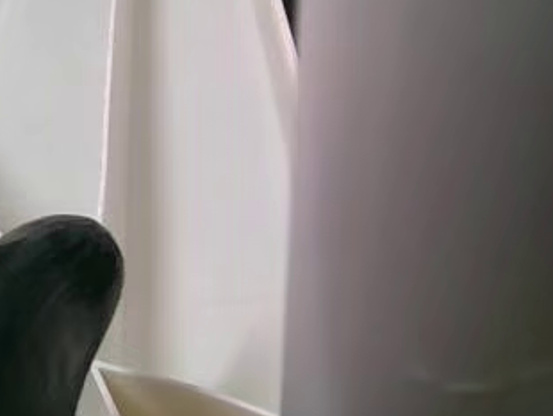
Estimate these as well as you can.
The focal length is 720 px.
Q: What is the true 3D distance from the spot at x=461, y=209 to the spot at x=18, y=324, in meters? Leave out the unit.
A: 0.043
Q: What is the true 3D distance from the spot at x=396, y=66 to the spot at x=453, y=100, in meters? Leave out the unit.
A: 0.016
Q: What is the true 3D distance from the spot at x=420, y=375 to the spot at x=11, y=320, in meters? Leave out the unit.
A: 0.039
